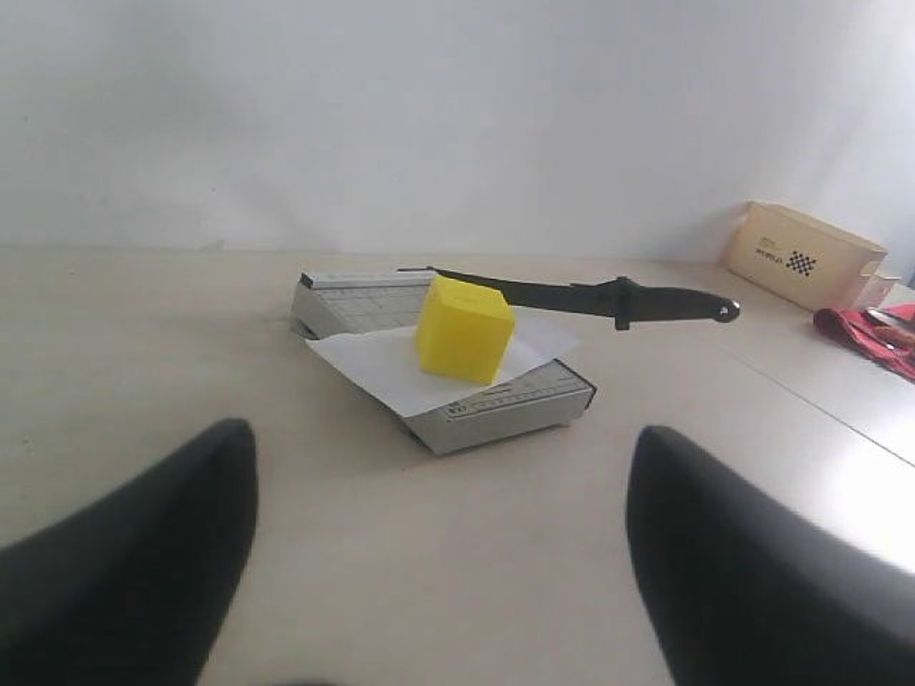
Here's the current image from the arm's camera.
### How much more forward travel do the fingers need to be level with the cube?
0.390 m.

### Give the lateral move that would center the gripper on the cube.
0.020 m to the right.

